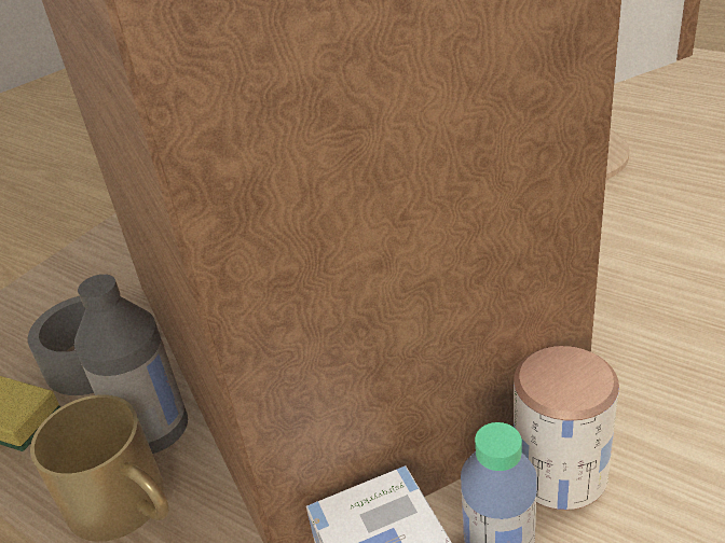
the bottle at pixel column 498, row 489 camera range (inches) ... 21.1
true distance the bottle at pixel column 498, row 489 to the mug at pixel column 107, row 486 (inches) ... 11.6
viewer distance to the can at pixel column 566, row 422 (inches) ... 22.3
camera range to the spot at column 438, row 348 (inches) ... 22.4
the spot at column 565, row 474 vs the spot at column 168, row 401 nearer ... spot at column 565, row 474
